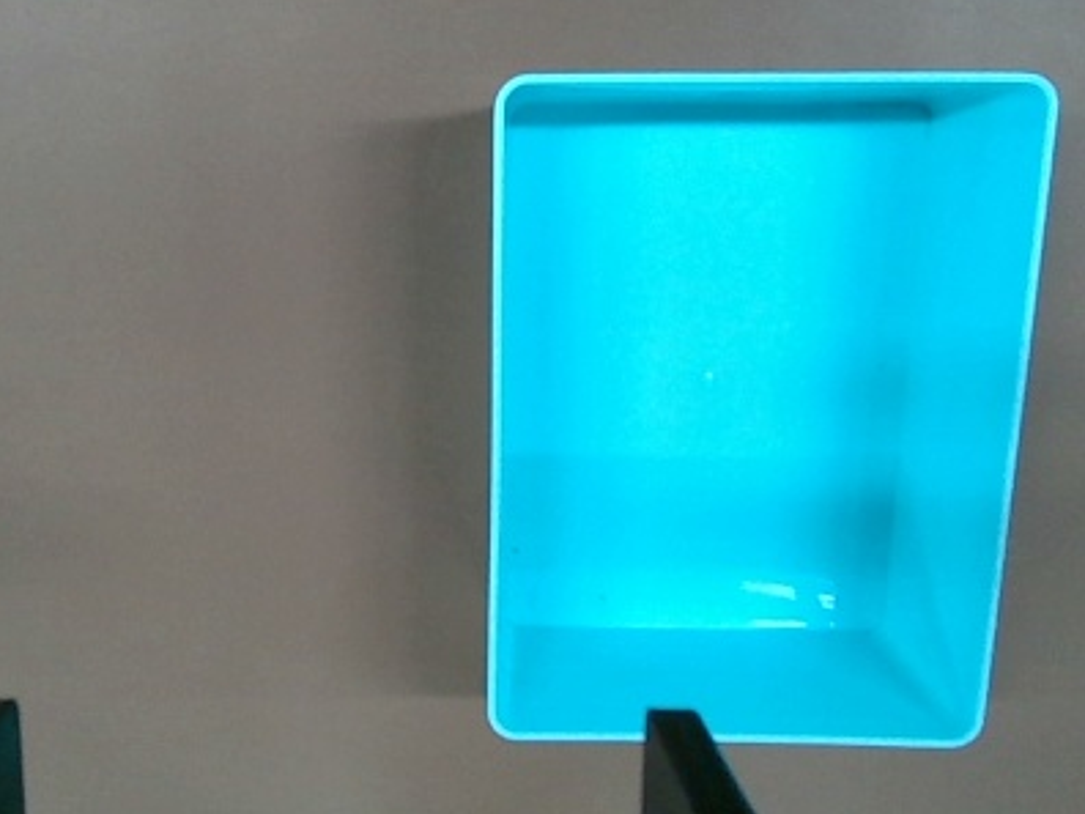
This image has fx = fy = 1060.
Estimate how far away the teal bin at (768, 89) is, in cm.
49.4
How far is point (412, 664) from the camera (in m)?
0.597
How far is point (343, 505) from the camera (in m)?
0.580
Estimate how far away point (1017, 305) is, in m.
0.450
